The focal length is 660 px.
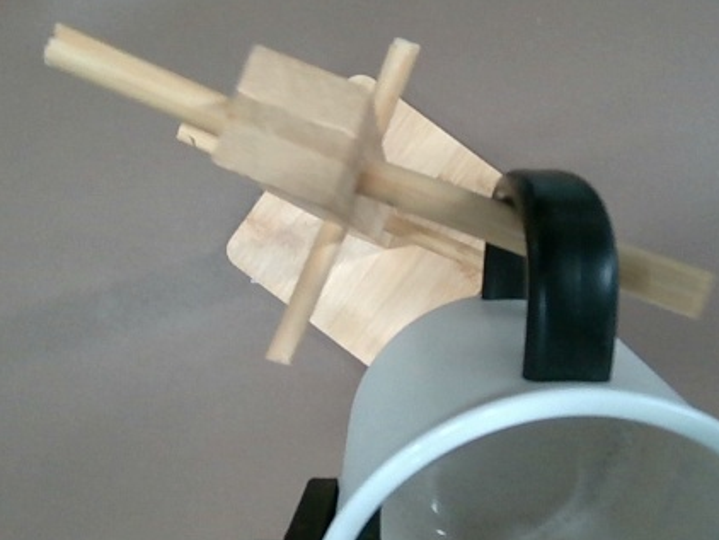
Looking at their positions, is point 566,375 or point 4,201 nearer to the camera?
point 566,375

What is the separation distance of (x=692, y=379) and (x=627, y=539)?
31.5 cm

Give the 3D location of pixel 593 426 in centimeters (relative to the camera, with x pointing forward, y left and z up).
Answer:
(19.3, -7.0, -4.7)

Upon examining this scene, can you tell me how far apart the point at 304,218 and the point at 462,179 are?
4.45 inches

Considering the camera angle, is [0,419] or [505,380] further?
[0,419]

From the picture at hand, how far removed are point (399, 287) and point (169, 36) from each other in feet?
0.801

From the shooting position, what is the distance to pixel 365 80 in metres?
0.459

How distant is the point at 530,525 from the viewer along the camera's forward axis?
0.658ft

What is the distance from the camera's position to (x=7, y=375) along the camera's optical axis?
1.610 ft

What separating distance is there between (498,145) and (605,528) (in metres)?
0.321

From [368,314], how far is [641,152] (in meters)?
0.220

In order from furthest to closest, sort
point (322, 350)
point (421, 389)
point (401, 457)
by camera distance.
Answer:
point (322, 350), point (421, 389), point (401, 457)

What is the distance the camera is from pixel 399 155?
1.499ft

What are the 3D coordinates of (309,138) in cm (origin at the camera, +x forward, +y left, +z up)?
(13.0, 1.0, 2.5)

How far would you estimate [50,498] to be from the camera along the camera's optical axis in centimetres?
48.8

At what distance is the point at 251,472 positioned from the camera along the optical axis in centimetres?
47.6

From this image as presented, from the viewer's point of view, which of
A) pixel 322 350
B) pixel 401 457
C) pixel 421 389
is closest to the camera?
pixel 401 457

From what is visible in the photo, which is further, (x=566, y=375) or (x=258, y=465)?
(x=258, y=465)

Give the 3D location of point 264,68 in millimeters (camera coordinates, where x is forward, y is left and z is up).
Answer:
(131, 18, 39)

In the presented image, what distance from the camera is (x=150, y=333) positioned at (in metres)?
0.482

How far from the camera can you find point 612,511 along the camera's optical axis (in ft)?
0.617

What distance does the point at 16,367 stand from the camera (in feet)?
1.608

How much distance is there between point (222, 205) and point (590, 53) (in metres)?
0.280
